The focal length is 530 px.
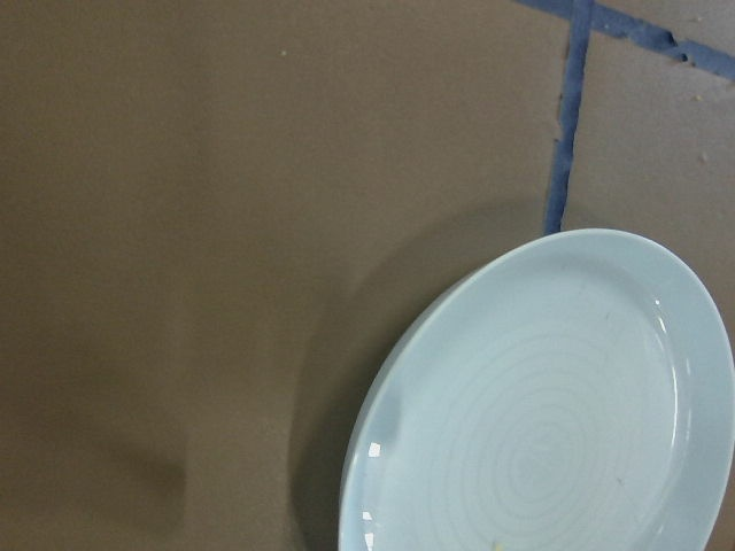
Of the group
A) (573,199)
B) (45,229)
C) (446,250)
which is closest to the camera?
(45,229)

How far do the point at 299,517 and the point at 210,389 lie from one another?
0.054 m

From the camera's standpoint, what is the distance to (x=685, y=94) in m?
0.222

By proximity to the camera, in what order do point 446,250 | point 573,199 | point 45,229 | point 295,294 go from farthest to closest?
point 573,199 → point 446,250 → point 295,294 → point 45,229

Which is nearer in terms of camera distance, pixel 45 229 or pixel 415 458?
pixel 45 229

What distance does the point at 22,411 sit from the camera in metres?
0.137

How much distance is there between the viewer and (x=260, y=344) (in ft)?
0.528

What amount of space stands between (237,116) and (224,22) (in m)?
0.025

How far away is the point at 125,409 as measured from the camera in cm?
14.8

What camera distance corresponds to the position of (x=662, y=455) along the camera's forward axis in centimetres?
23.9

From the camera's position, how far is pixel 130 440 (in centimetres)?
14.9

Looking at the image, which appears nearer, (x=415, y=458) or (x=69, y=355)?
(x=69, y=355)

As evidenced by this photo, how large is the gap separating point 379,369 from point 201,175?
0.273 ft

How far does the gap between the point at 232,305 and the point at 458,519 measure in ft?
0.378

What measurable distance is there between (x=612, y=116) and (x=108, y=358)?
0.196m

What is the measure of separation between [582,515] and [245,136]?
0.200 meters

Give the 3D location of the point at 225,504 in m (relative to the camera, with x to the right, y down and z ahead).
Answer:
(-0.043, 0.069, 0.163)

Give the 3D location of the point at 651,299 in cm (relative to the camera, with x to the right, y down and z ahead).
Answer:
(11.6, 0.8, 21.9)

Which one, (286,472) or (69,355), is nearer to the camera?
(69,355)

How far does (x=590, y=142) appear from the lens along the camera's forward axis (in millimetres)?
205

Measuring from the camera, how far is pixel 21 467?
0.139 meters

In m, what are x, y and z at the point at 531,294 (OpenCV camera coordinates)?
(0.059, 0.006, 0.195)

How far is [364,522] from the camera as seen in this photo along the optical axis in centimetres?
17.6
